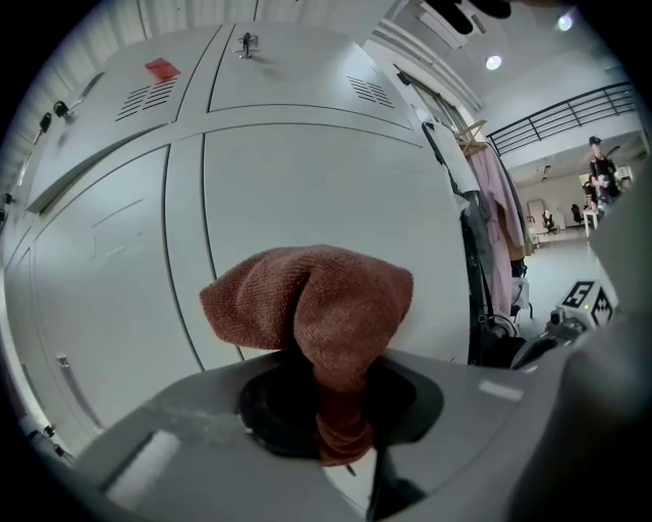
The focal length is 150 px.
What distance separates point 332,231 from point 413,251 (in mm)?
87

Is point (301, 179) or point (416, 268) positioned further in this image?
point (416, 268)

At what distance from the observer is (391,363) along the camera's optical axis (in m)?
0.060

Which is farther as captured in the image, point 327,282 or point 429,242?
point 429,242

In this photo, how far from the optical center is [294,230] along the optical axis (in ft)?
0.337

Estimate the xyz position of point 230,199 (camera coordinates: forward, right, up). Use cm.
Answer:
(8.8, -6.6, 4.4)

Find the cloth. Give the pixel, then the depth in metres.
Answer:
(316,301), 0.060 metres

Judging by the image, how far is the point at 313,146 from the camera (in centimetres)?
11.0

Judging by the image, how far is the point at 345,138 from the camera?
122 millimetres

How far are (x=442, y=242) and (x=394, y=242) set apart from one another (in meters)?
0.086

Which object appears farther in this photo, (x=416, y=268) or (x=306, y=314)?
(x=416, y=268)

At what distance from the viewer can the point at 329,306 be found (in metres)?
0.060

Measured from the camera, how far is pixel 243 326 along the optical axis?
64 millimetres

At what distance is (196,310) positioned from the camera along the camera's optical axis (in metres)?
0.077

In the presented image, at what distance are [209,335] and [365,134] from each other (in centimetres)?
22.3

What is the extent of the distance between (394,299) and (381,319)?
1.2 cm

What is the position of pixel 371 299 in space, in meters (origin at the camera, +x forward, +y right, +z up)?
(0.063, 0.018, -0.014)

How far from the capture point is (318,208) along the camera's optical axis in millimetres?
110

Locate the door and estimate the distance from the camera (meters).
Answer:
(305, 172), 0.107 meters
